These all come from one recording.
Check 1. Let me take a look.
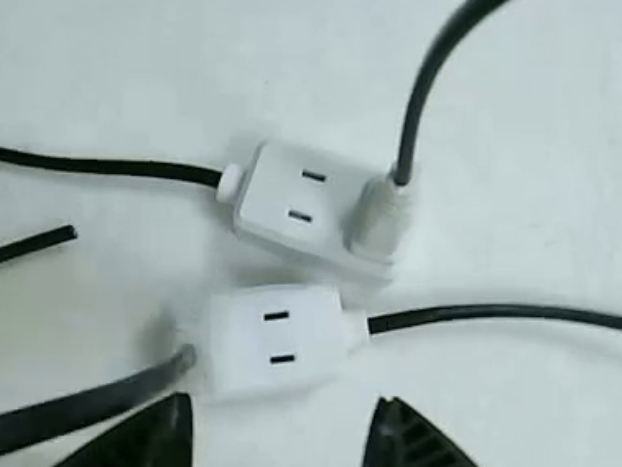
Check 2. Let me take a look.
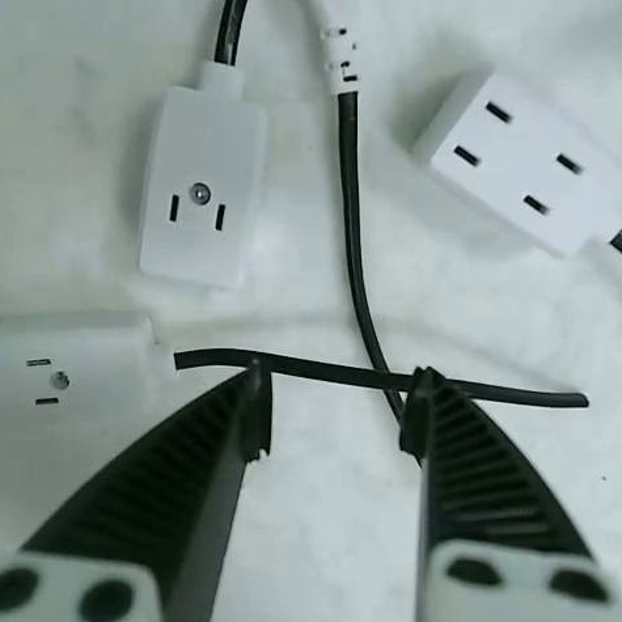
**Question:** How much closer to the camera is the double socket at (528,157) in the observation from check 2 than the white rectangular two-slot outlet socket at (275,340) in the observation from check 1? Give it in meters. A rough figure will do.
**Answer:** 0.05 m.

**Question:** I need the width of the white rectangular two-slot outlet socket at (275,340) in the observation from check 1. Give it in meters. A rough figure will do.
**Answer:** Approximately 0.03 m.

